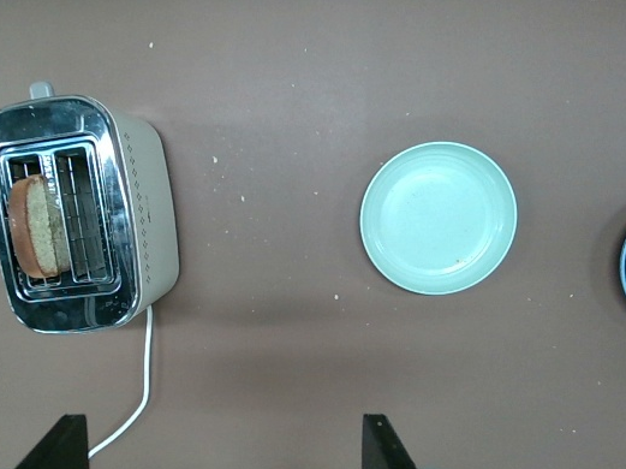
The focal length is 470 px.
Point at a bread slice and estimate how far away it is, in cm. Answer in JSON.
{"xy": [37, 230], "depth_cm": 45.2}
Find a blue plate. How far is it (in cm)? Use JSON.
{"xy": [437, 218], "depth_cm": 61.4}
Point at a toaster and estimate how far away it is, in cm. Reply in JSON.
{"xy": [101, 164], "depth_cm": 47.0}
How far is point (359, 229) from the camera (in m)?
0.633
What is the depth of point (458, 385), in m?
0.647
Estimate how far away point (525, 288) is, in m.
0.621
